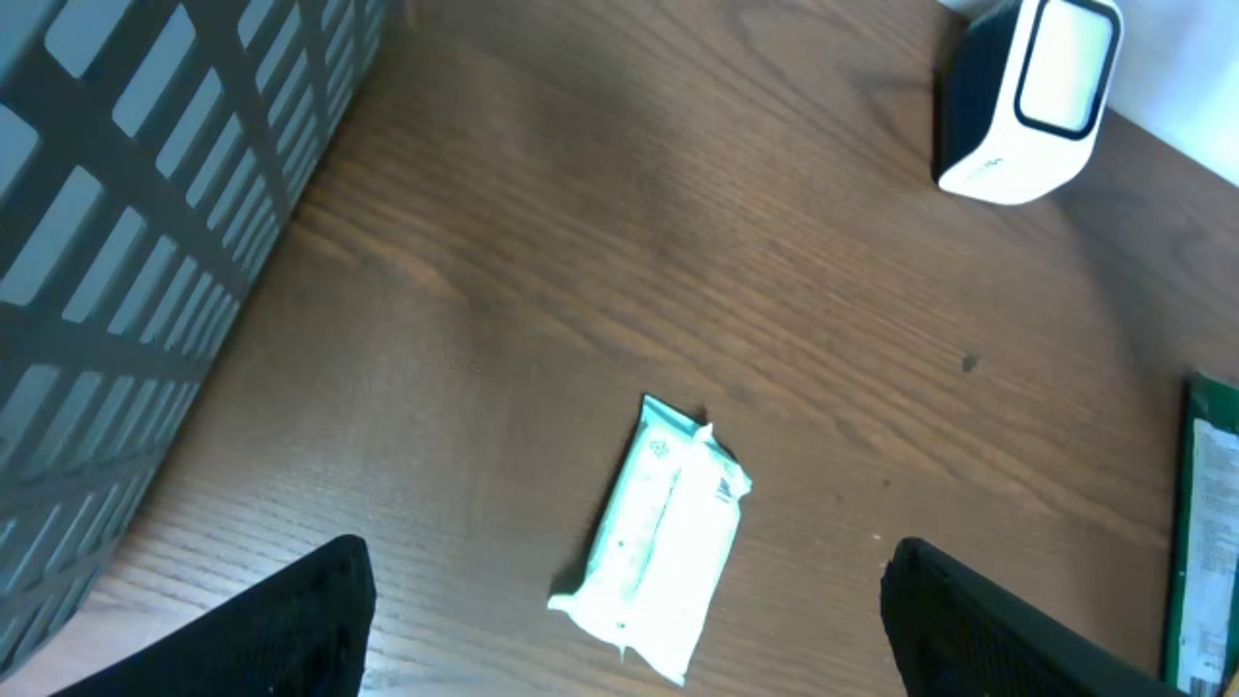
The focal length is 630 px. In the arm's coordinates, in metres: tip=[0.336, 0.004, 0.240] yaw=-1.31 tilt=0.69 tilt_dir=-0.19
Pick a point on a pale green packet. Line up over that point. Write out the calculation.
Pale green packet: at (639, 606)
Going straight down, the gripper lands at: (459, 482)
Offset right in the picture ~ 0.091 m
Offset up in the picture ~ -0.063 m
Picture right, in the arm's axes = (cos(yaw), sin(yaw)) = (cos(-1.31), sin(-1.31)) = (0.258, -0.966)
Picture up, in the arm's axes = (-sin(yaw), cos(yaw)) = (0.966, 0.258)
Move = offset right * picture right + offset up * picture up = 0.091 * (0.258, -0.966) + (-0.063) * (0.966, 0.258) = (-0.037, -0.104) m
New position = tip + move = (0.336, 0.004) + (-0.037, -0.104) = (0.299, -0.100) m
Length of the move = sqrt((-0.037)**2 + (-0.104)**2) = 0.110 m
Lined up before the move (within 0.02 m)? 0.110 >= 0.02, so no
